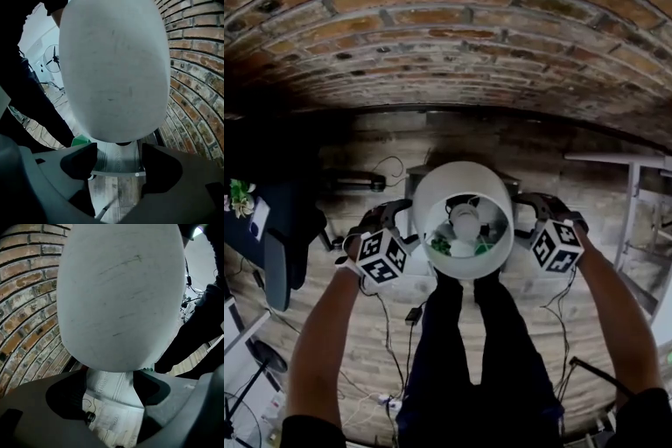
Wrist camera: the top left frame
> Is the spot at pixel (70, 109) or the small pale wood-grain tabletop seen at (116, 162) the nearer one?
the small pale wood-grain tabletop seen at (116, 162)
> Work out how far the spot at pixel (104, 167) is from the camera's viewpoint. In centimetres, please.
approximately 21.0 cm
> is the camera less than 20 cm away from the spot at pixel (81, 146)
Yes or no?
yes
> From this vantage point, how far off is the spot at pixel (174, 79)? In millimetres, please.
approximately 265 mm
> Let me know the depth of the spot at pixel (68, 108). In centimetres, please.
approximately 122.0 cm
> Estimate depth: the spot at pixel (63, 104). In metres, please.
approximately 1.389 m
